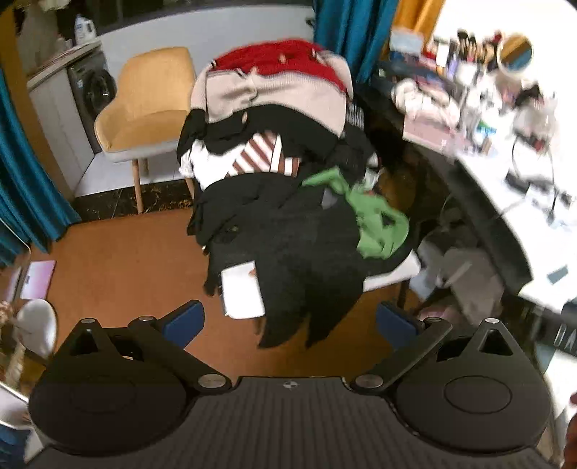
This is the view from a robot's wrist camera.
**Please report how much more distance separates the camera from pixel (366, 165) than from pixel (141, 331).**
~722 millimetres.

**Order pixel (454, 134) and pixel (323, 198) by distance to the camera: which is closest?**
Pixel (323, 198).

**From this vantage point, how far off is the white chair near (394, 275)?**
~623 millimetres.

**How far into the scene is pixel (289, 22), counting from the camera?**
~1898 millimetres.

